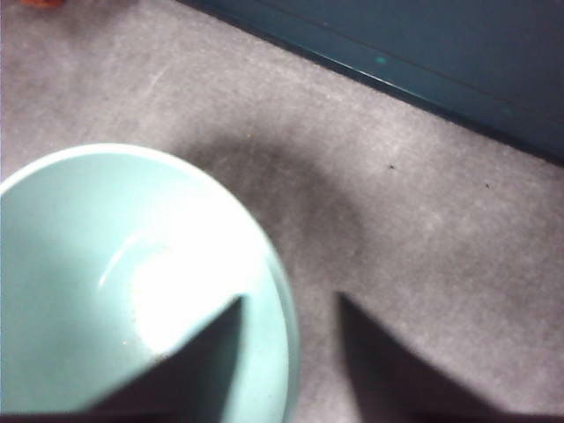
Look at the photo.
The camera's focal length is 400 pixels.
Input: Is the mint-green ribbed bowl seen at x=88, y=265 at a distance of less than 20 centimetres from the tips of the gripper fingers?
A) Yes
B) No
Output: A) Yes
